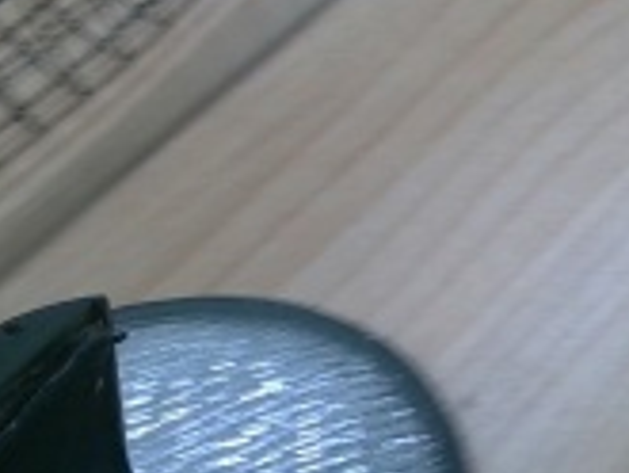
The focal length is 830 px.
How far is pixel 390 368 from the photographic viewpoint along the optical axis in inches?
6.06

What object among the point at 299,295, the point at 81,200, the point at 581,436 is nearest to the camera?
the point at 581,436

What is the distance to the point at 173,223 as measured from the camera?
186 millimetres

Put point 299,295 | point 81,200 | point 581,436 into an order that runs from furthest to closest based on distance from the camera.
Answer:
point 81,200
point 299,295
point 581,436

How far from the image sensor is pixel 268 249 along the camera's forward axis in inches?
7.04

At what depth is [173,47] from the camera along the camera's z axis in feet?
0.690

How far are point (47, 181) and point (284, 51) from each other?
0.206ft

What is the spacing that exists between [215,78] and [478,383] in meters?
0.098

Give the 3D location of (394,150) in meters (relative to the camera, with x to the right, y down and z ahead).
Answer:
(0.018, -0.019, 0.185)

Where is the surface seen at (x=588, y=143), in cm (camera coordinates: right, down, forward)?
(6.0, -2.0, 17.6)

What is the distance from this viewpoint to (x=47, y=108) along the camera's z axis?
20.8cm

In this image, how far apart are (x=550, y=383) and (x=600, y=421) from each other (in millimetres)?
12

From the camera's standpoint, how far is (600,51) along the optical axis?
0.187 meters

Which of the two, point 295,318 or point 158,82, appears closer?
point 295,318

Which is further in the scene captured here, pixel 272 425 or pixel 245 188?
pixel 245 188

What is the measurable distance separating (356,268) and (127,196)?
0.184 feet

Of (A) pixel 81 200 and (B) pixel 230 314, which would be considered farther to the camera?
(A) pixel 81 200

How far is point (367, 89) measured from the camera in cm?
19.4

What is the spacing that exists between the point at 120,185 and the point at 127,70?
0.107 ft

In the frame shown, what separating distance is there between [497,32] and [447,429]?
97 millimetres

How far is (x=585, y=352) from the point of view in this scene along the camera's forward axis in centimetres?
15.4

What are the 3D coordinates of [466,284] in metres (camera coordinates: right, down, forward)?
(0.031, 0.010, 0.166)

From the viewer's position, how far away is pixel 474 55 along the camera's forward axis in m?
0.193
